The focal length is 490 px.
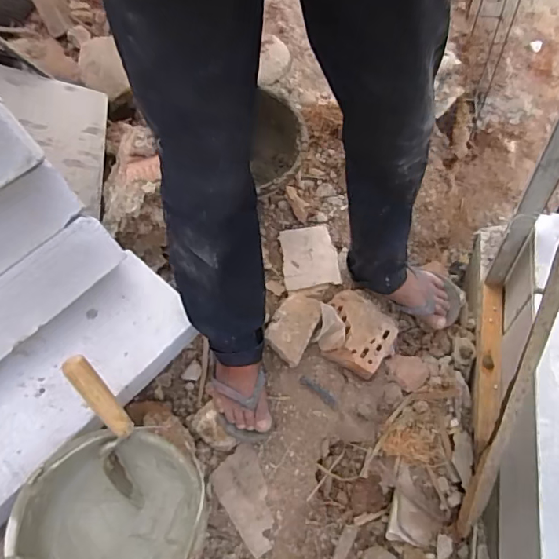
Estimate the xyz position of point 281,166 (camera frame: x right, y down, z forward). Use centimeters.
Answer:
(0.7, -24.5, 107.6)

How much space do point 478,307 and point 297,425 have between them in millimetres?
472

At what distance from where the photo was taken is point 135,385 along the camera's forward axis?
849mm

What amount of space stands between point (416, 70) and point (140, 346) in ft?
1.982

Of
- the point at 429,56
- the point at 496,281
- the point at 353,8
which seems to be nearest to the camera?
the point at 353,8

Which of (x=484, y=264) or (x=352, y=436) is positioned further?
(x=484, y=264)

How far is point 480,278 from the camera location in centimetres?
108.5

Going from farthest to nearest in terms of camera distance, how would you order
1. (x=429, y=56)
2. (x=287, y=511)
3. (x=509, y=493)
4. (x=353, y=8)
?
(x=287, y=511), (x=509, y=493), (x=429, y=56), (x=353, y=8)

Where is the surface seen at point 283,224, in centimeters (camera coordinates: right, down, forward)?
(1.0, -12.4, 111.3)

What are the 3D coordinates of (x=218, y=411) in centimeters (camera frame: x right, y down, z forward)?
(-10.7, 23.7, 88.3)

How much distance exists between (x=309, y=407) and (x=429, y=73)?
613 millimetres

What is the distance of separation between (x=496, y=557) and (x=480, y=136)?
1.732m

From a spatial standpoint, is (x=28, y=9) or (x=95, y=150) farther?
(x=28, y=9)

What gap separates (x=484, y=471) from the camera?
74.7 centimetres

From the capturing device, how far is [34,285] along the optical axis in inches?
30.65

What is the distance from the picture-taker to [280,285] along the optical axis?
3.486ft

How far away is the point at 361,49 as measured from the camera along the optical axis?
56.7 centimetres

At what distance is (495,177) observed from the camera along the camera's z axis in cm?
197.5

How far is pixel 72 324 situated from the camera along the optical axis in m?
0.849

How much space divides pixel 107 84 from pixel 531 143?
1.732m

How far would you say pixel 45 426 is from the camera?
0.782m

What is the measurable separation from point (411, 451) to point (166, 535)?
47.5cm

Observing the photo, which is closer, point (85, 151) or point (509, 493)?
point (509, 493)
